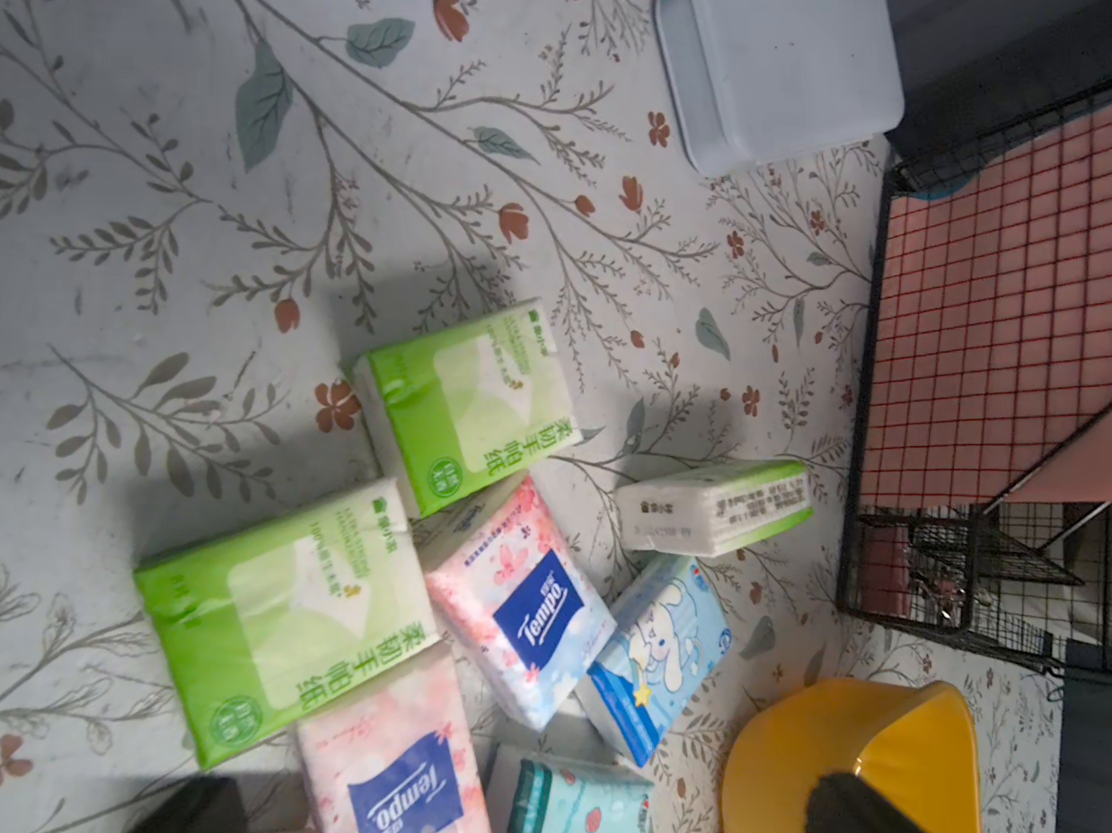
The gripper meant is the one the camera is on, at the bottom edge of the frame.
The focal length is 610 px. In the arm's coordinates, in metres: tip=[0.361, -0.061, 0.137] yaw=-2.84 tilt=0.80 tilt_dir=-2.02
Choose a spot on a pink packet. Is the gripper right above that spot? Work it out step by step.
Pink packet: at (386, 749)
Going straight down, the gripper lands at: (326, 679)
Gap right in the picture ≈ 0.019 m
Gap up in the picture ≈ -0.023 m
Picture right, in the arm's axes = (cos(yaw), sin(yaw)) = (cos(-2.84), sin(-2.84)) = (-0.955, -0.297)
Picture up, in the arm's axes = (-sin(yaw), cos(yaw)) = (0.297, -0.955)
Move = gap right * picture right + gap up * picture up = 0.019 * (-0.955, -0.297) + (-0.023) * (0.297, -0.955) = (-0.025, 0.016) m
New position = tip + move = (0.361, -0.061) + (-0.025, 0.016) = (0.336, -0.045) m
Distance to move = sqrt((-0.025)^2 + 0.016^2) = 0.030 m
Lined up (within 0.02 m)? 0.030 >= 0.02, so no
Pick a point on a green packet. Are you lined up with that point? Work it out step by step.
Green packet: at (291, 608)
Going straight down, the gripper lands at: (326, 679)
Gap right in the picture ≈ -0.010 m
Gap up in the picture ≈ 0.019 m
Picture right, in the arm's axes = (cos(yaw), sin(yaw)) = (cos(-2.84), sin(-2.84)) = (-0.955, -0.297)
Picture up, in the arm's axes = (-sin(yaw), cos(yaw)) = (0.297, -0.955)
Move = gap right * picture right + gap up * picture up = -0.010 * (-0.955, -0.297) + 0.019 * (0.297, -0.955) = (0.015, -0.015) m
New position = tip + move = (0.361, -0.061) + (0.015, -0.015) = (0.376, -0.076) m
Distance to move = sqrt(0.015^2 + (-0.015)^2) = 0.021 m
Lined up (within 0.02 m)? 0.021 >= 0.02, so no
